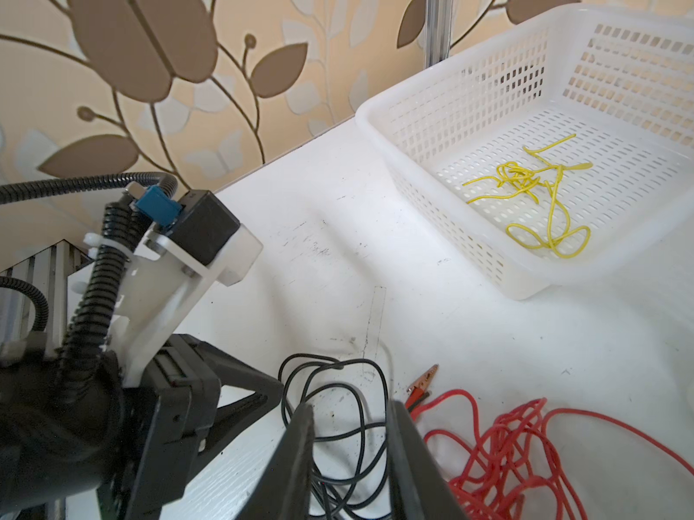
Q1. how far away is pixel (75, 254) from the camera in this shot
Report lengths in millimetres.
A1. 448 mm

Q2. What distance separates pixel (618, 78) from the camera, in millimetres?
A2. 350 mm

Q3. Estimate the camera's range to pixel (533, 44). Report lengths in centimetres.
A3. 36.5 cm

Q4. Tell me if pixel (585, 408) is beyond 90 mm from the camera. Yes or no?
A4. Yes

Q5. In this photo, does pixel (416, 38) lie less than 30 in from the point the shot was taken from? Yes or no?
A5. Yes

